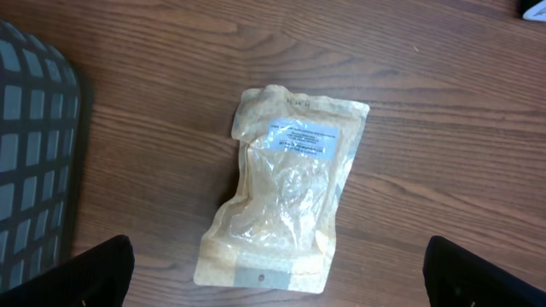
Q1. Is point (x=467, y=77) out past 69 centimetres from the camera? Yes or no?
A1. No

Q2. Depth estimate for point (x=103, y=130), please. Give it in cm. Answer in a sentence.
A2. Along the camera's viewing axis, point (x=103, y=130) is 31.3 centimetres out.

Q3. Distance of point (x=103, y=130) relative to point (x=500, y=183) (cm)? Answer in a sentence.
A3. Between point (x=500, y=183) and point (x=103, y=130), the distance is 47.2 centimetres.

